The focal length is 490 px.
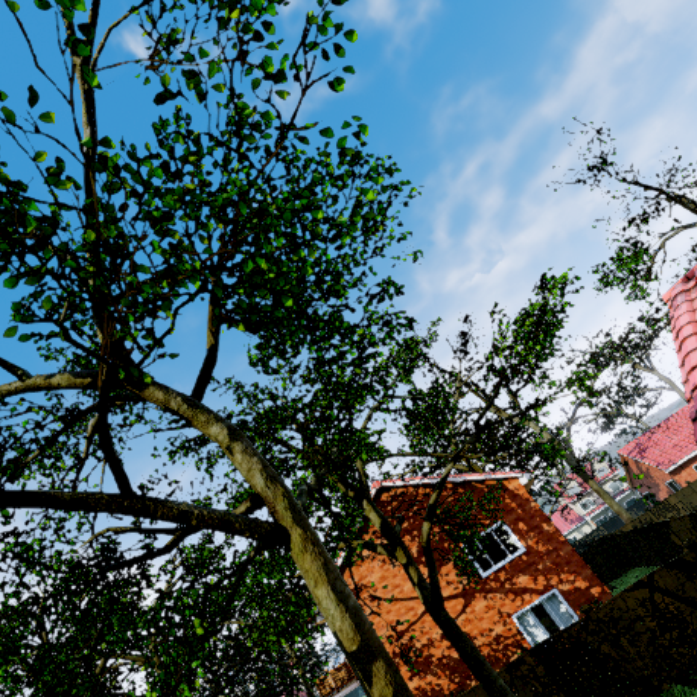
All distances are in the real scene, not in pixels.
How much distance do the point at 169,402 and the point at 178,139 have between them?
4121 mm

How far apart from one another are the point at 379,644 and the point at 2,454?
248 inches

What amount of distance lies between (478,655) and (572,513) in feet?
237

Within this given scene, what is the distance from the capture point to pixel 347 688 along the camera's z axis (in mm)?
21296

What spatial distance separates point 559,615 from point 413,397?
9.76m

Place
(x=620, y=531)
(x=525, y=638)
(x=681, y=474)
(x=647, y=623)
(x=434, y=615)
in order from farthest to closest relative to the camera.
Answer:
(x=681, y=474) > (x=620, y=531) > (x=525, y=638) > (x=647, y=623) > (x=434, y=615)

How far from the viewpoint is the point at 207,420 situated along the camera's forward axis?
7.13 m

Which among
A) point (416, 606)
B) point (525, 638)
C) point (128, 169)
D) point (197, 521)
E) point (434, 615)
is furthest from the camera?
point (416, 606)

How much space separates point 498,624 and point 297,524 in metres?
16.1

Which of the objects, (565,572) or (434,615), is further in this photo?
(565,572)

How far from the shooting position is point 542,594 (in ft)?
61.4

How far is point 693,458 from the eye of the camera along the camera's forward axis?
41.2 m

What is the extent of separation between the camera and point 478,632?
18.7m

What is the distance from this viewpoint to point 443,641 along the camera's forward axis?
1878 centimetres

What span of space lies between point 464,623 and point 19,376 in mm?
18141

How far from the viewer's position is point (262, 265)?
14.9ft

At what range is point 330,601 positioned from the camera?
5729 millimetres

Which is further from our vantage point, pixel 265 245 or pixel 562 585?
pixel 562 585

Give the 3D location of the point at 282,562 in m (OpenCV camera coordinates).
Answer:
(-1.78, 5.60, 12.23)

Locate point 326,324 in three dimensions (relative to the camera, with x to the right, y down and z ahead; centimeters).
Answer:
(-47, -41, 913)

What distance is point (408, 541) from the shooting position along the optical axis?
20.6 m

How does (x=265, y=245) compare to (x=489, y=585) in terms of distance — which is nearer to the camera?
(x=265, y=245)

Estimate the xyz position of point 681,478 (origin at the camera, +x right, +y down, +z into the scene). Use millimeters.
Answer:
(26298, 10597, 40845)
